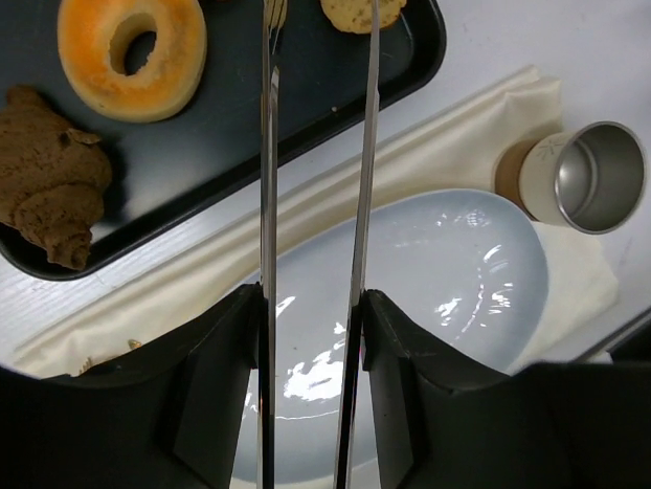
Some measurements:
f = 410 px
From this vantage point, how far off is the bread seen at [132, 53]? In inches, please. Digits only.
10.8

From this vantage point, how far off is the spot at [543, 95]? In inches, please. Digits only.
13.3

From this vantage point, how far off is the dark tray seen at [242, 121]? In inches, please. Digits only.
11.8

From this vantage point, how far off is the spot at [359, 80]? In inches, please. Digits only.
12.4

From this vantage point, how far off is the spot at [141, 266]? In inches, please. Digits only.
11.8

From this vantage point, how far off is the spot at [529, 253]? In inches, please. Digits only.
13.5

